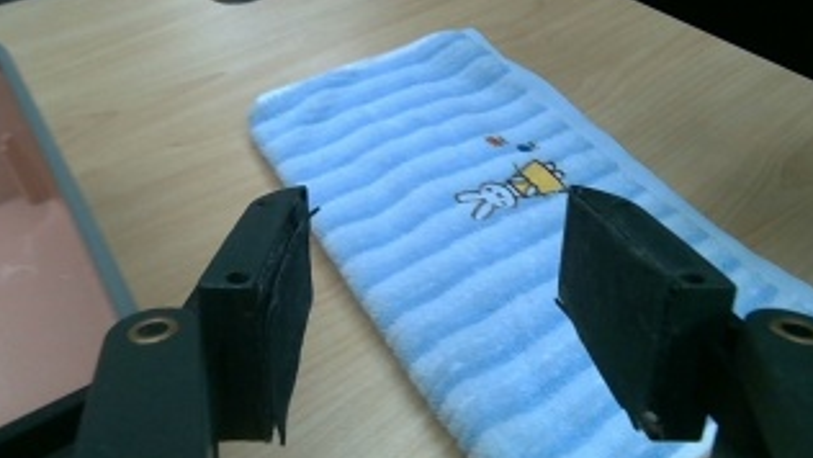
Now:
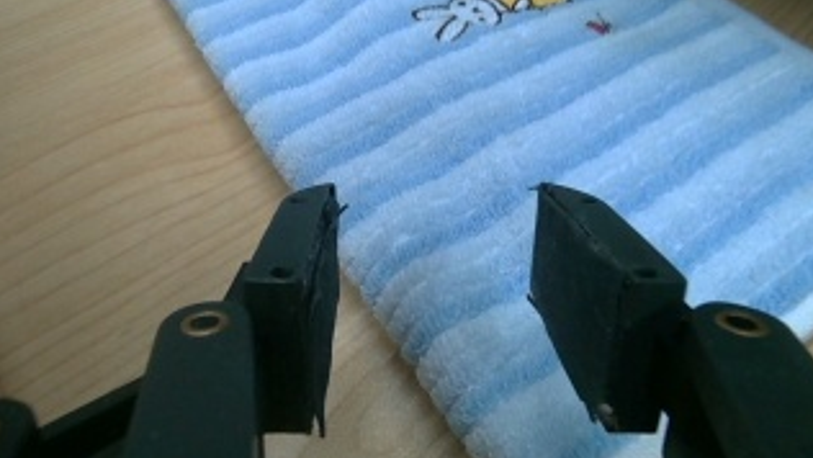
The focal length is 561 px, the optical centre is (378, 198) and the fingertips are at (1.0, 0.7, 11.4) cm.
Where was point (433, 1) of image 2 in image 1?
[469, 187]
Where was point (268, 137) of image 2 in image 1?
[360, 287]
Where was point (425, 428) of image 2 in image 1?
out of view
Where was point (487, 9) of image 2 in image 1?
[507, 194]
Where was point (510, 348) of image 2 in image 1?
[529, 443]
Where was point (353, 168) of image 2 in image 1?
[420, 312]
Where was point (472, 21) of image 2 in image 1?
[496, 204]
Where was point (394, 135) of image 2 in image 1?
[447, 289]
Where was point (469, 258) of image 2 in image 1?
[501, 380]
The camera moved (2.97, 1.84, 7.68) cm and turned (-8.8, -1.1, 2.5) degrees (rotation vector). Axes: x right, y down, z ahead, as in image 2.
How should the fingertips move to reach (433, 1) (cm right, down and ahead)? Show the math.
In image 1: (469, 187)
Lens distortion: small
Without the rotation = (469, 187) rotated by (8.8, 1.1, -2.5) degrees = (479, 95)
Shift in y = 95 - 1 = 94 px
Pixels from centre = 95 - 198 = -103 px
Depth = (focal length × move down - pixels from centre × move ahead) / shift = (561 × 1.84 - (-103) × 7.68) / 94 = (1032.24 - (-791.04)) / 94 = 1823.28 / 94 = 19.4 cm
Right of the camera = (x - centre x) × depth / focal length = (433 - 378) × 19.4 / 561 = 1.9 cm
Down from the camera = (y - centre y) × depth / focal length = (1 - 198) × 19.4 / 561 = -6.8 cm
From the fingertips = (right, down, depth) - fingertips = (1.9, -6.8, 19.4) - (1.0, 0.7, 11.4) = (0.9, -7.5, 8.0) cm
Between the fingers? no
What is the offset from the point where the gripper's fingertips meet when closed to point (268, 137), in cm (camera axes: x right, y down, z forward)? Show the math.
In image 1: (360, 287)
Lens distortion: small
Without the rotation = (360, 287) rotated by (8.8, 1.1, -2.5) degrees = (373, 201)
Shift in x = 373 - 268 = 105 px
Pixels from centre = 373 - 378 = -5 px
Depth = (focal length × move right - pixels from centre × move ahead) / shift = (561 × 2.97 - (-5) × 7.68) / 105 = (1666.17 - (-38.4)) / 105 = 1704.57 / 105 = 16.2 cm
Right of the camera = (x - centre x) × depth / focal length = (268 - 378) × 16.2 / 561 = -3.2 cm
Down from the camera = (y - centre y) × depth / focal length = (137 - 198) × 16.2 / 561 = -1.8 cm
From the fingertips = (right, down, depth) - fingertips = (-3.2, -1.8, 16.2) - (1.0, 0.7, 11.4) = (-4.2, -2.5, 4.8) cm
Between the fingers? no
